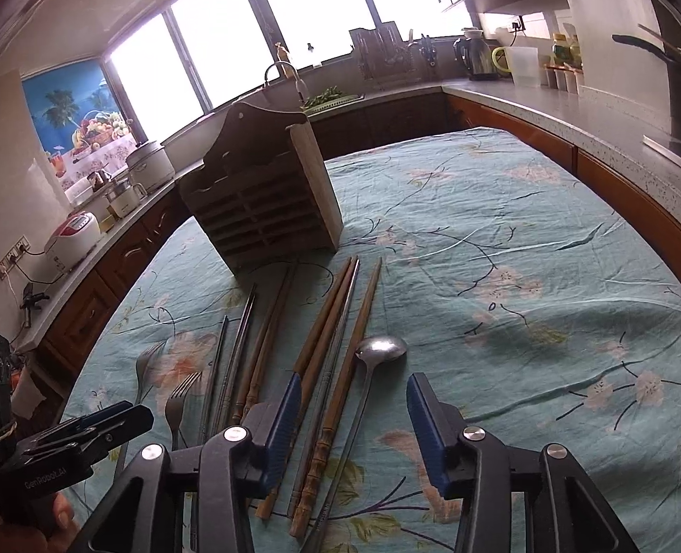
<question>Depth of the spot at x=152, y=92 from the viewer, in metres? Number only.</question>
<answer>1.621</answer>
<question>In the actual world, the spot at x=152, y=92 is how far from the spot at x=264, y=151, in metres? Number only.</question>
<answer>2.374</answer>
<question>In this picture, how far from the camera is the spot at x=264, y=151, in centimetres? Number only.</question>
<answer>29.0</answer>
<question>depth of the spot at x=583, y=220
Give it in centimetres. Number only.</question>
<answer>21.7</answer>
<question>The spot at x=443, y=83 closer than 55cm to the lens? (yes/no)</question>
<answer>No.</answer>
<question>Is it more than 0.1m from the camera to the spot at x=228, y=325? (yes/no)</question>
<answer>Yes.</answer>
